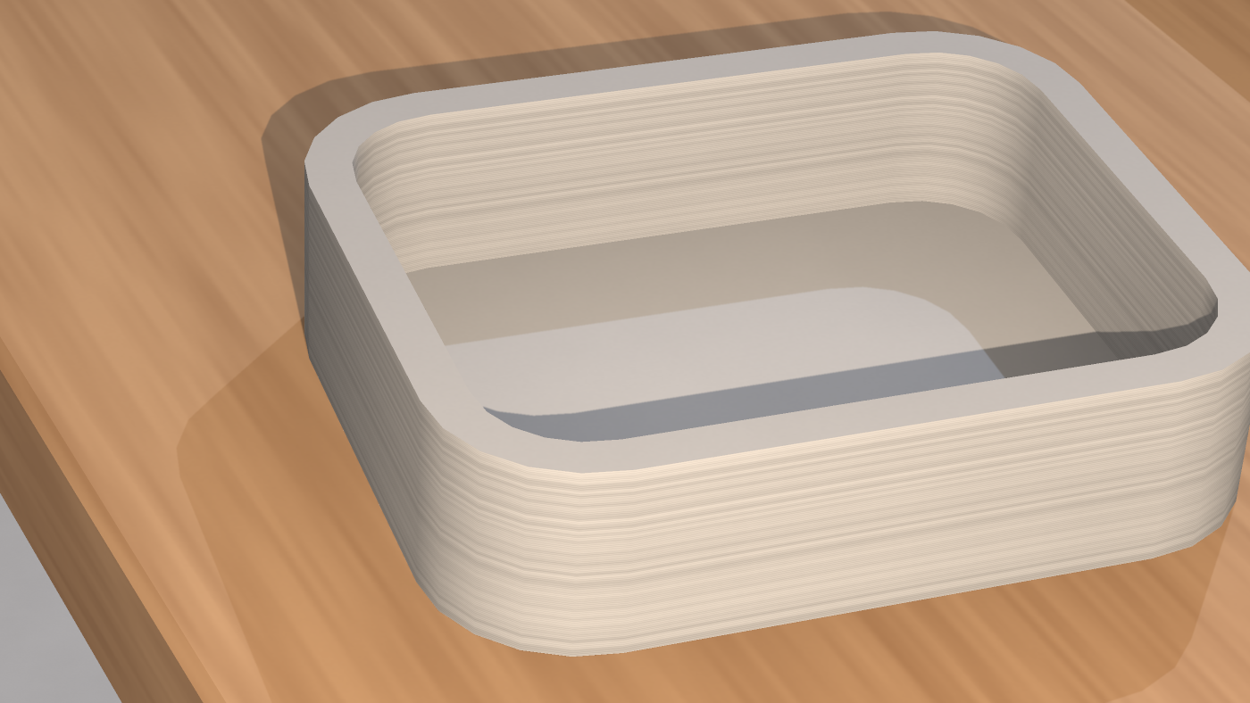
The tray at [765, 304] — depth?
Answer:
About 55.3 cm
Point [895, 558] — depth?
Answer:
About 49.1 cm
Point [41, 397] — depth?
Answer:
About 52.7 cm
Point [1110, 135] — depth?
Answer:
About 54.7 cm
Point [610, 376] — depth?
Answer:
About 53.4 cm
